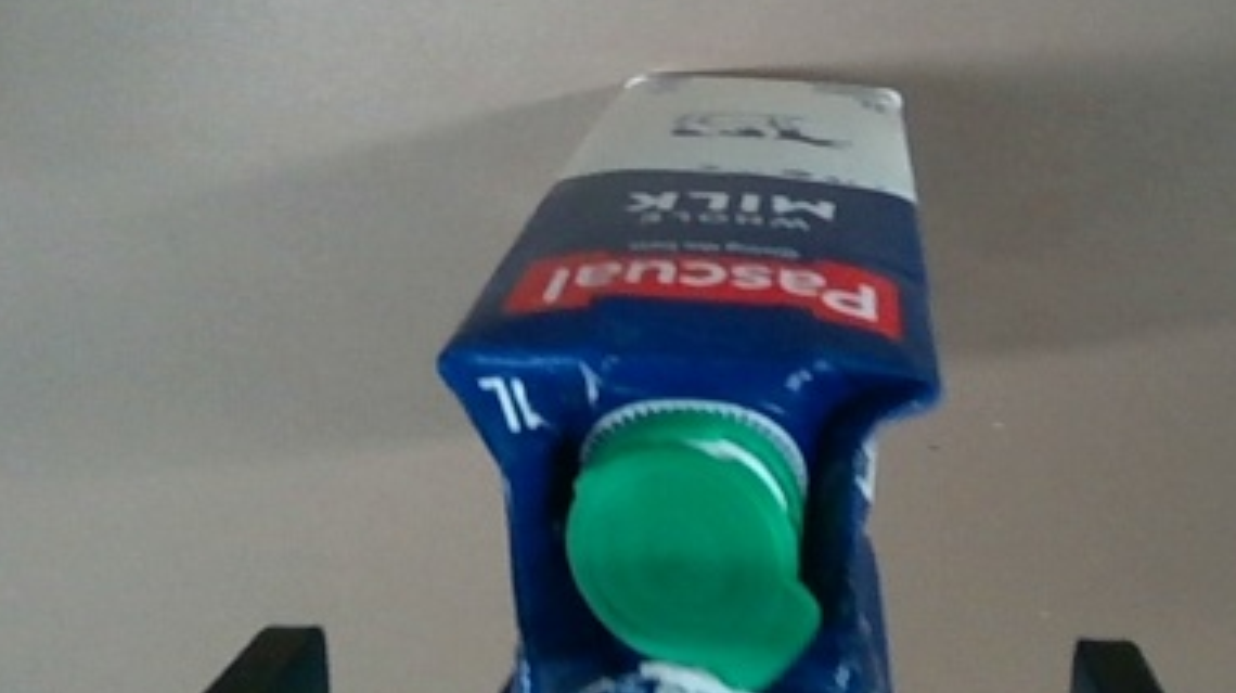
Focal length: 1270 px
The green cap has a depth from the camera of 15.3 centimeters.
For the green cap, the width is 2.9 centimeters.
